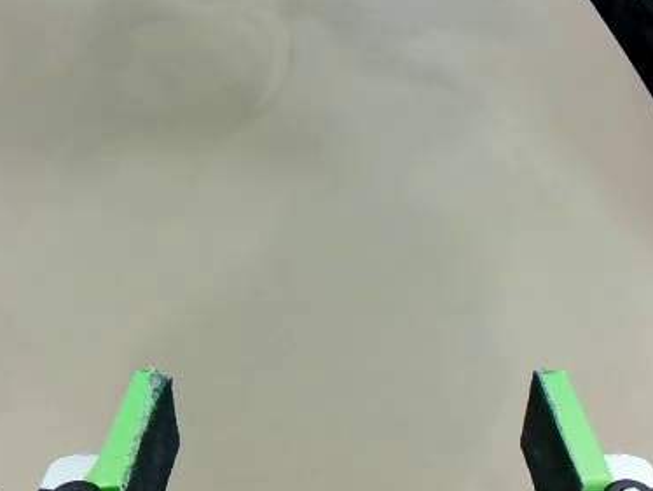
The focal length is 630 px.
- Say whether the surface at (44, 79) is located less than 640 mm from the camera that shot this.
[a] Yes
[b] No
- [a]
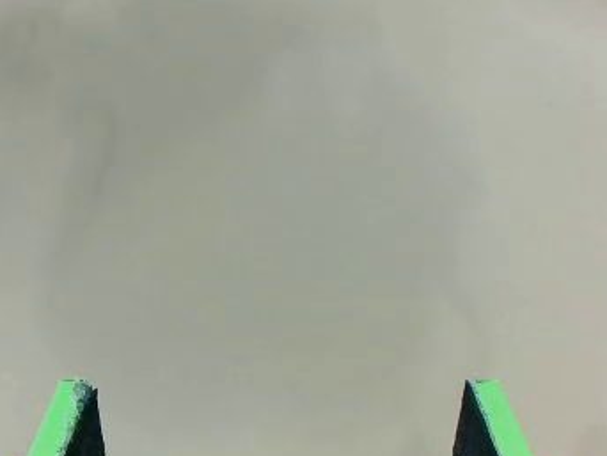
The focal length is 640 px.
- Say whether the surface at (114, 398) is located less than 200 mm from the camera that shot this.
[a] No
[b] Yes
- [a]
